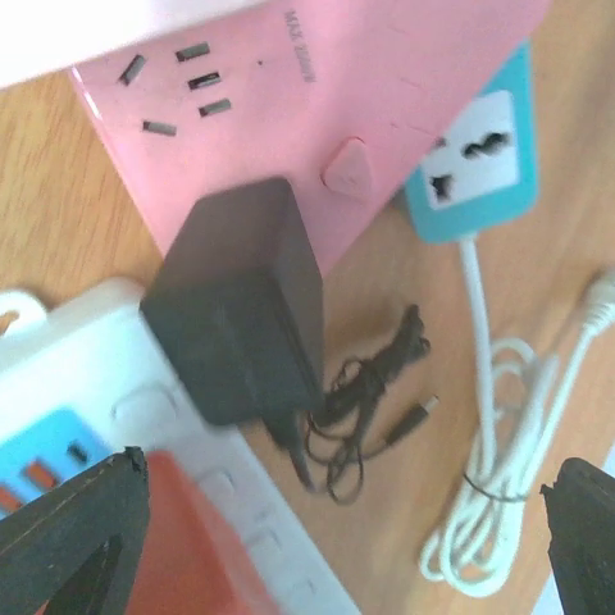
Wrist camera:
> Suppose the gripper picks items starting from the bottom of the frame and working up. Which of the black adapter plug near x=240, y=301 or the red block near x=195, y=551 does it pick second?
The black adapter plug
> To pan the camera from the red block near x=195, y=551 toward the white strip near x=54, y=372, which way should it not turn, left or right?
Right
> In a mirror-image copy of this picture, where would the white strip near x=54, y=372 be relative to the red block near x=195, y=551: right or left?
Right
